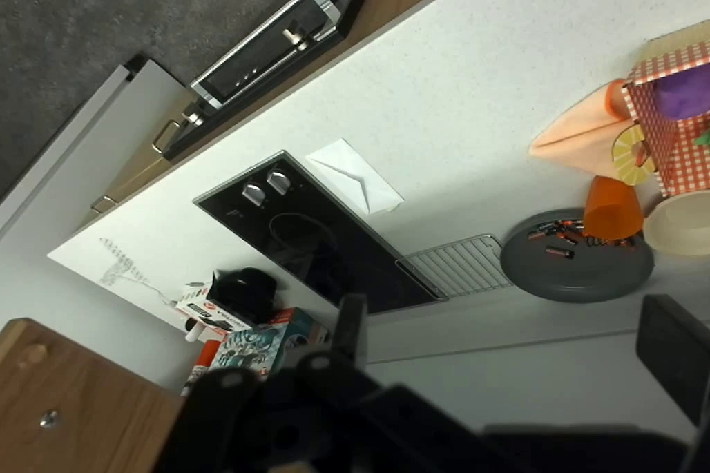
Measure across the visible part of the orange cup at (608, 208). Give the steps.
Physical size ~ 7.9 cm
Opposite edges: (585, 203), (642, 216)
Size in pixels = sqrt((642 - 585)**2 + (216 - 203)**2) = 58 px
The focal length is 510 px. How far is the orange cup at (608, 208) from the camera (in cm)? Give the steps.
Depth = focal length * physical size / size in pixels = 510 * 7.9 / 58 = 69.5 cm
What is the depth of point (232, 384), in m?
0.106
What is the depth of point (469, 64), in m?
0.655
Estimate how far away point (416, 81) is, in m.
0.694
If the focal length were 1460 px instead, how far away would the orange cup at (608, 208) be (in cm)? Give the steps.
Depth = focal length * physical size / size in pixels = 1460 * 7.9 / 58 = 198.9 cm
